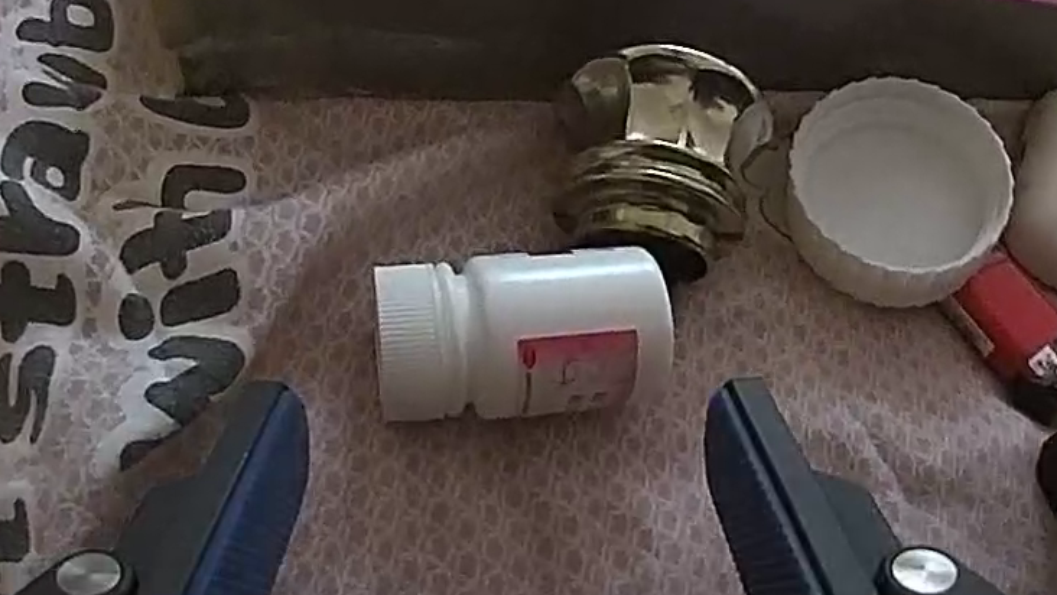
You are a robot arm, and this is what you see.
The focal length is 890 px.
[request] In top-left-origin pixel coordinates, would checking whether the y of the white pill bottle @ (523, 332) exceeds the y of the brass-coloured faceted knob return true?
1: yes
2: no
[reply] 1
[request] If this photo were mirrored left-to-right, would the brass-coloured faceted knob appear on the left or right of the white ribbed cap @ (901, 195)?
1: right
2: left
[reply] 1
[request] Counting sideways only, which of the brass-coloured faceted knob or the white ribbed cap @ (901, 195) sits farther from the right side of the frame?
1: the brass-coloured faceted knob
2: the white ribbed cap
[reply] 1
